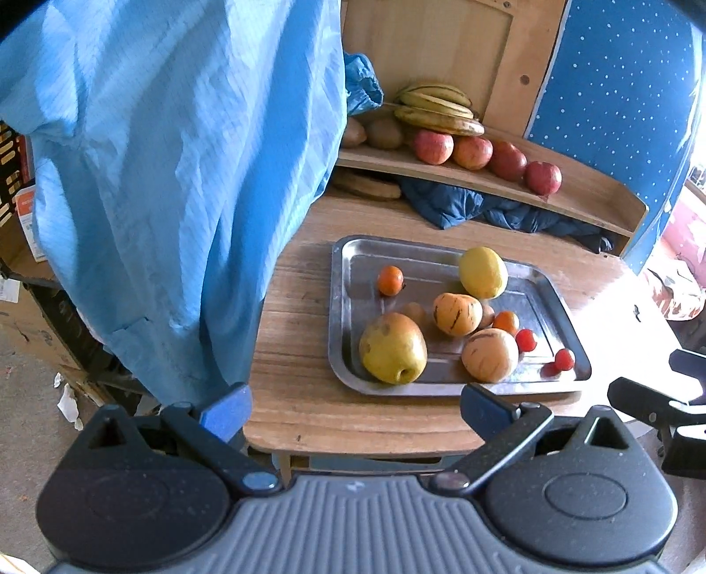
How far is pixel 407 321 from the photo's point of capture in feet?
0.811

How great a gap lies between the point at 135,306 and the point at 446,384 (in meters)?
0.360

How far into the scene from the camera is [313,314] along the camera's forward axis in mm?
303

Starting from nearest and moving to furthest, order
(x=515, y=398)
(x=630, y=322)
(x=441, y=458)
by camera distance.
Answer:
(x=441, y=458)
(x=515, y=398)
(x=630, y=322)

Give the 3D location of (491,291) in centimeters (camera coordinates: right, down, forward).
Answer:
(14.5, -1.5, 33.3)

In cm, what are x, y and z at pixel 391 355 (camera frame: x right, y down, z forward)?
(2.4, 3.5, 22.9)

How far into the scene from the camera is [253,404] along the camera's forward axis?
0.754ft

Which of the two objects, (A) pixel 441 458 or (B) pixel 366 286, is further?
(B) pixel 366 286

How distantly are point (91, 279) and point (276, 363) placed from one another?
0.246 meters

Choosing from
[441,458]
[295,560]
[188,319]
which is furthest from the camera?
[188,319]

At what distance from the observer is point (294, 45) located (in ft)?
0.773

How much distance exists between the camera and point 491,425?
0.344 ft

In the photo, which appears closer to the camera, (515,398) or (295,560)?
(295,560)

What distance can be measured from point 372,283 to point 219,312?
168mm

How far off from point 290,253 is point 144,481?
32.5 cm

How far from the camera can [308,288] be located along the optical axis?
0.326 m

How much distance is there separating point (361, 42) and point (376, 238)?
0.327m

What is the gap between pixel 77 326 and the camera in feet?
1.624

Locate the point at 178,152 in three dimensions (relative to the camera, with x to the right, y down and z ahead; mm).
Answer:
(-135, -115, 199)

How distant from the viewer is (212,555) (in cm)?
3.7

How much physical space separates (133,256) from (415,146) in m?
0.395

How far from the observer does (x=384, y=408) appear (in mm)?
248

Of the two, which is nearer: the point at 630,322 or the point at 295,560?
the point at 295,560
